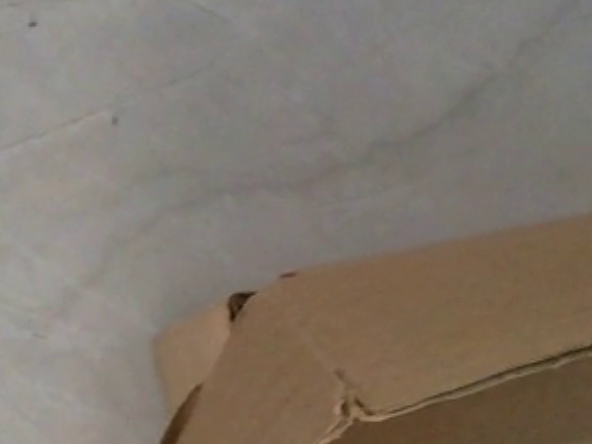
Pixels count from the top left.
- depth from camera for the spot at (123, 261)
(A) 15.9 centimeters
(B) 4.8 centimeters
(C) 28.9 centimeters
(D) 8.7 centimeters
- (C) 28.9 centimeters
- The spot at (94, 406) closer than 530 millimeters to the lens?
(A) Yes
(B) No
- (A) Yes
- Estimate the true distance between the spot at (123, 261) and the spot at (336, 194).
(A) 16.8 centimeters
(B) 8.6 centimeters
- (B) 8.6 centimeters
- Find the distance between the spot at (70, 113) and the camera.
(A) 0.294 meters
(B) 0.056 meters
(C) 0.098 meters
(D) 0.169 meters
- (A) 0.294 meters
